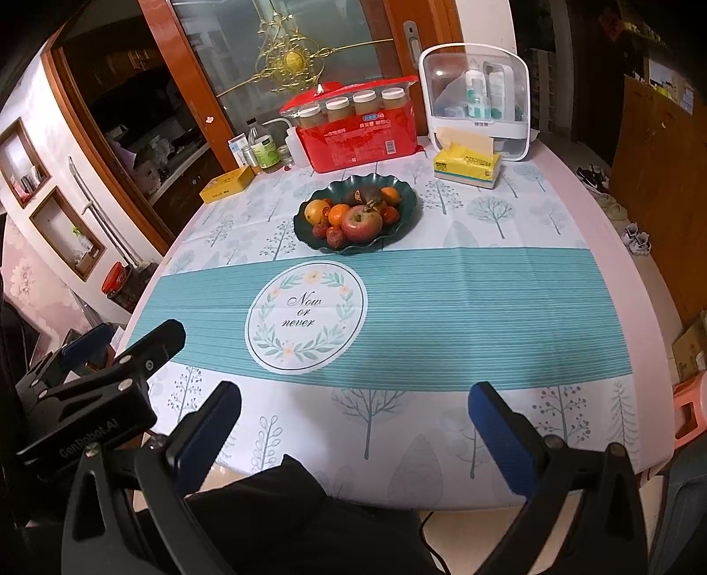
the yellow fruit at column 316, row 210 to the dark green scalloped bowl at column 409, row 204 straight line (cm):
17
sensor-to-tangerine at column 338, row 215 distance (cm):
46
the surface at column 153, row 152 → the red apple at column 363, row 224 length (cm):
177
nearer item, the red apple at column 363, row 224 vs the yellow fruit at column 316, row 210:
red apple
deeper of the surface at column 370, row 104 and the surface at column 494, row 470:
surface at column 370, row 104
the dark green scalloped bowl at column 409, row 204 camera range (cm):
47
